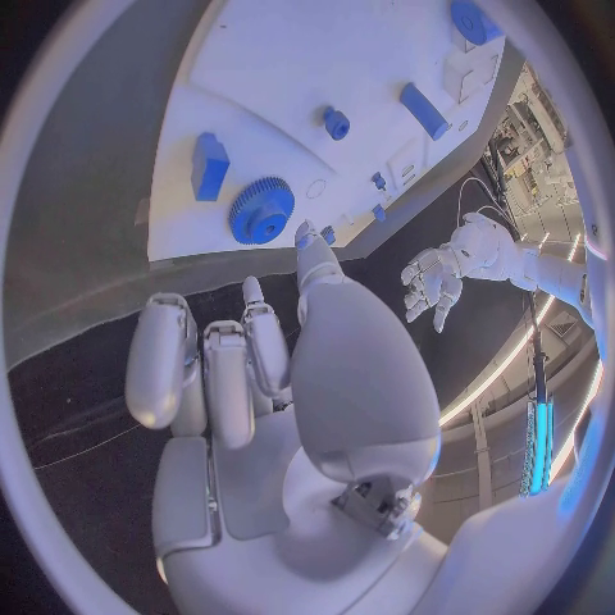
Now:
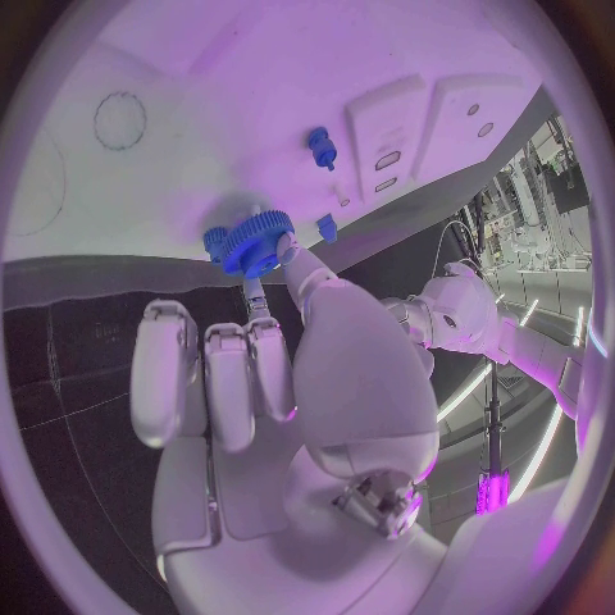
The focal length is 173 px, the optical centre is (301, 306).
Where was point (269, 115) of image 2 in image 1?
[359, 175]
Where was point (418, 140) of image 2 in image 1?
[422, 152]
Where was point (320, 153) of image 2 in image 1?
[378, 183]
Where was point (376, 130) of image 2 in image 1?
[399, 162]
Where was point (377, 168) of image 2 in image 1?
[402, 174]
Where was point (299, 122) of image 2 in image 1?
[368, 173]
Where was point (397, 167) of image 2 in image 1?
[413, 168]
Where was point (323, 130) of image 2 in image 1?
[377, 171]
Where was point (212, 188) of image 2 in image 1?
[332, 207]
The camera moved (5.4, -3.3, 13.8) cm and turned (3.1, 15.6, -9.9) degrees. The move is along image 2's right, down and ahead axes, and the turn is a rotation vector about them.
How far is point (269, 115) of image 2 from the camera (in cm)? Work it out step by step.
In image 1: (359, 175)
Lens distortion: too large to triangulate
Depth by eye ≈ 6.5 cm
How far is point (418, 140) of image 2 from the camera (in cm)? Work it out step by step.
In image 1: (422, 152)
Lens distortion: too large to triangulate
Depth by eye ≈ 10.0 cm
